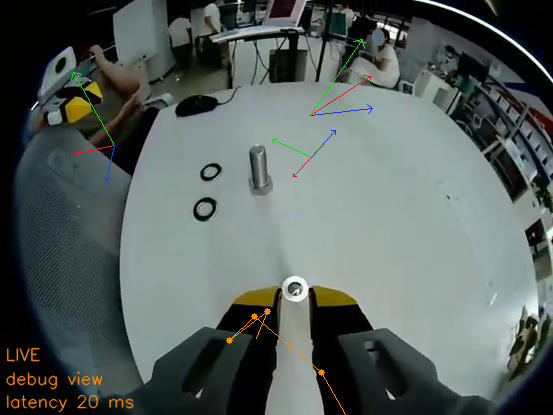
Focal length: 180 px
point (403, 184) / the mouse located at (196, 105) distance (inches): 18.3
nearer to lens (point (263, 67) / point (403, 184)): point (403, 184)
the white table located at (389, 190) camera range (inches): 10.3
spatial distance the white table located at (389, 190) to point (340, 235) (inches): 4.9
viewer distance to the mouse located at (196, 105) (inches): 13.5
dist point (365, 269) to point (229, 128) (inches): 13.1
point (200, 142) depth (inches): 11.7
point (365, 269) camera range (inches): 7.7
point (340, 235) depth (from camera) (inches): 8.5
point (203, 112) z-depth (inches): 14.1
